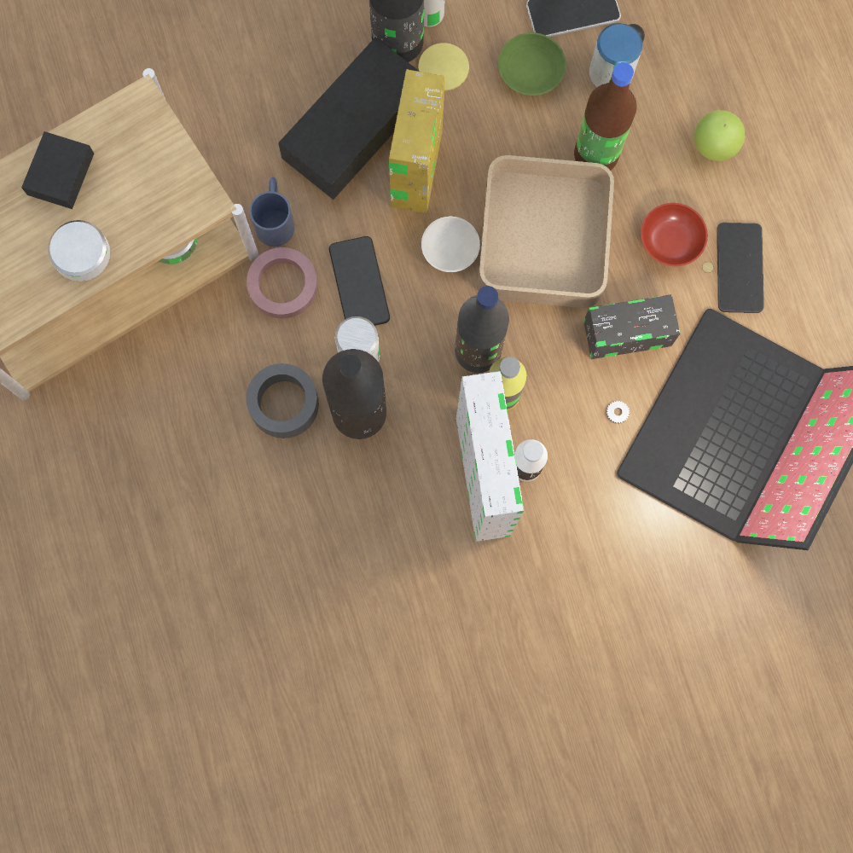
> Could you estimate how far the bin at pixel (547, 230) is from the camera? Tell me briefly.
Close to 7.4ft.
> Where along the depth axis is the can at pixel (78, 251), counting from the camera? Answer in a sentence.
Its depth is about 6.5ft.
> What's the z-distance of the surface at (618, 423) from the camera? Tell me briefly.
Maybe 7.2ft.
> please estimate depth for the phone at pixel (359, 280)
Tell me briefly.
Somewhere near 7.4ft.
> What's the z-distance of the surface at (742, 478) from the camera? Tell me briefly.
About 7.1ft.
> the depth at the bowl at pixel (450, 244)? Tell me briefly.
Somewhere near 7.4ft.
